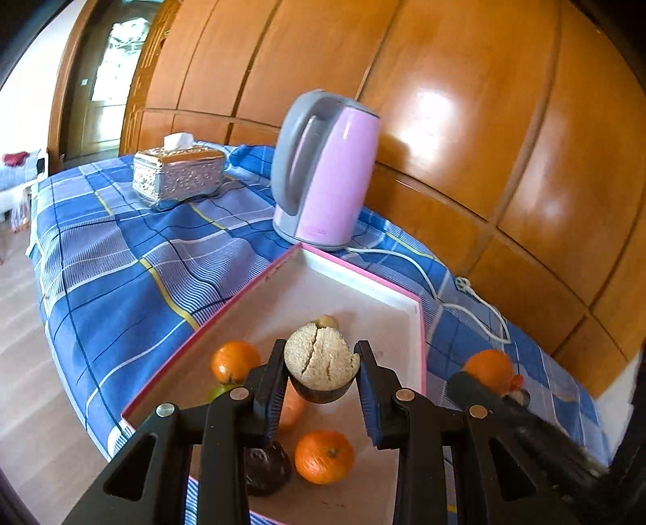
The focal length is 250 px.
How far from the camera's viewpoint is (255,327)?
0.752ft

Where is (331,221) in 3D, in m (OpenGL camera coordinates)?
(0.016, 0.091, -0.375)

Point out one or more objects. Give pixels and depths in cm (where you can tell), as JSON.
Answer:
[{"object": "dark fruit", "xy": [267, 468], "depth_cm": 11.2}, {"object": "pink-rimmed tray", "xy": [365, 289], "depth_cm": 33.3}, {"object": "small pale fruit", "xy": [327, 322]}, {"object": "blue plaid cloth", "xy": [120, 274], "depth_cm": 21.5}, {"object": "carrot", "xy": [291, 408], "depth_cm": 15.7}, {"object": "pink kettle", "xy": [325, 169], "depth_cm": 32.6}]

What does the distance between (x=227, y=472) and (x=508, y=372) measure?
0.500 feet

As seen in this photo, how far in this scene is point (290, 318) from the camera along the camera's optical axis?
0.256 metres

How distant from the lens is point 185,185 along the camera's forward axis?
14.99 inches

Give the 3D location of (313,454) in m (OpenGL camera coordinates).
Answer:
(-0.004, -0.102, -0.120)

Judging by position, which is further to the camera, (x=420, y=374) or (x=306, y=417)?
(x=420, y=374)

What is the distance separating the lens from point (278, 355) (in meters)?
0.102

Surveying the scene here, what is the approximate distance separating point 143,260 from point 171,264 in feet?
0.129

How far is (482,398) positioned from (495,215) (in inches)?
18.88

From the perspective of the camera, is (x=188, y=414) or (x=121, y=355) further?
(x=121, y=355)

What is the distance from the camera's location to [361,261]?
411mm

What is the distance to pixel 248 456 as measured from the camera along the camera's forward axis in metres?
0.115

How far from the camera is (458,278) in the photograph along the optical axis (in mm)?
504

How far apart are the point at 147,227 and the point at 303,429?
35.2 centimetres

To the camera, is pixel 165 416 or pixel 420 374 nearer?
pixel 165 416

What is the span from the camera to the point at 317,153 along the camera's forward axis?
12.32 inches
